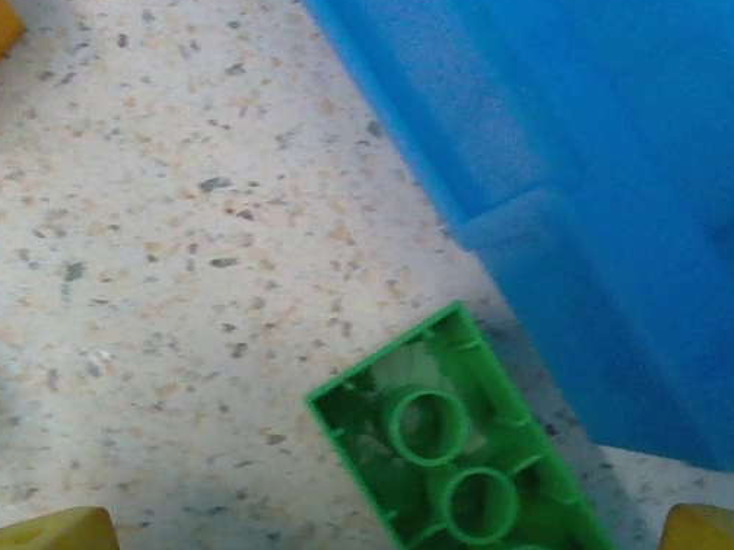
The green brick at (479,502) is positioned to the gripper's right.
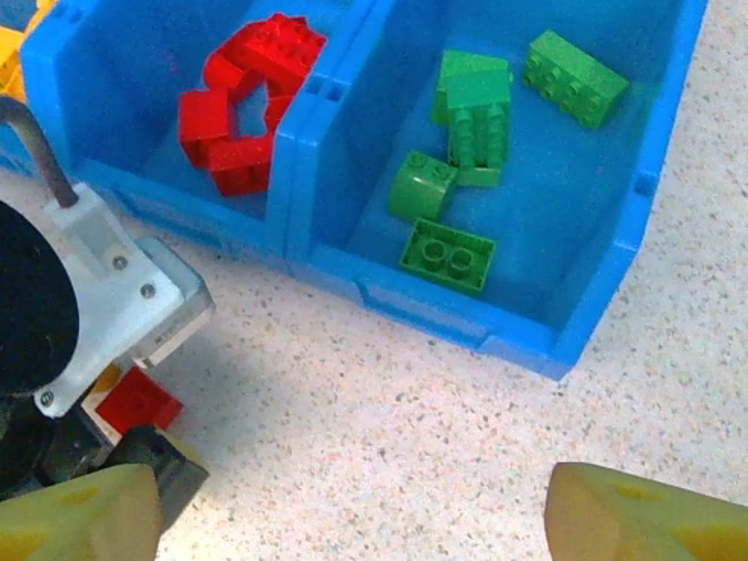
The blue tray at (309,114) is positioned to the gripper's left.
